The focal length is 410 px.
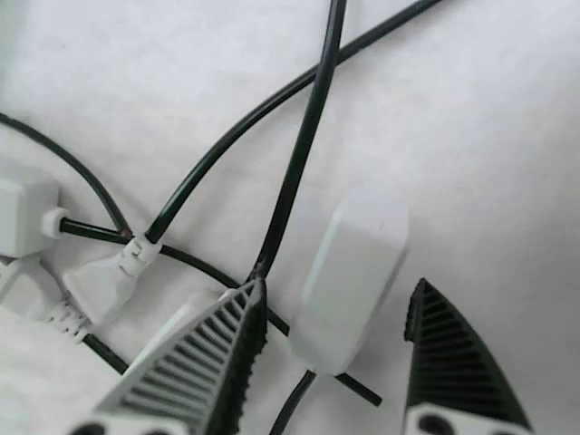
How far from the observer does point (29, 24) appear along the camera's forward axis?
0.414ft

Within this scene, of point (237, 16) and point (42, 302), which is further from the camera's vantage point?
point (42, 302)

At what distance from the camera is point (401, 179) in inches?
4.68

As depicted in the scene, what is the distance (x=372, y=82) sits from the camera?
113mm

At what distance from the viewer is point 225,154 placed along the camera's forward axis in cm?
12.6

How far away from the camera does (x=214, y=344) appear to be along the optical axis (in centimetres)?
10.0

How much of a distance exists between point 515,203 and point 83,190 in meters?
0.133

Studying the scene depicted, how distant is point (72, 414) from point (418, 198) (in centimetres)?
15.8

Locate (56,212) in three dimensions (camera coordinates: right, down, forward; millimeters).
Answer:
(-75, 0, 139)

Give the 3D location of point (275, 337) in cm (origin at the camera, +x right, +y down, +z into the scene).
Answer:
(-0.2, 4.3, 14.1)

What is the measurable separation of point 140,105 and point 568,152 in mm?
121

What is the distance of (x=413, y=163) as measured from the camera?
0.117m

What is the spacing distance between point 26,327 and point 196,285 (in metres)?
0.073

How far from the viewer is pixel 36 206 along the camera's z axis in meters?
0.137

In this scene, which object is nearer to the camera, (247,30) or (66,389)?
(247,30)

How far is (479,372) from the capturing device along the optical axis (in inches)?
3.44

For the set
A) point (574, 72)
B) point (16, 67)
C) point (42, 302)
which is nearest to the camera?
point (574, 72)
